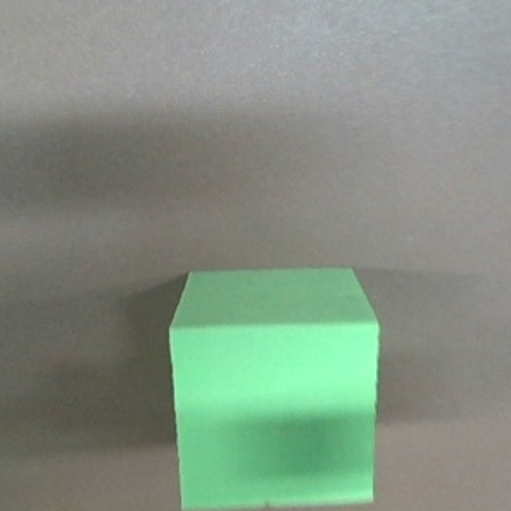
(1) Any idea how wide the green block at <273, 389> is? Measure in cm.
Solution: 6 cm or so.
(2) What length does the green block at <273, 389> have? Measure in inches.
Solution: 3 in.
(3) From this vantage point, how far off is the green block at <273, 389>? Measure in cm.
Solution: Roughly 18 cm from the viewpoint.
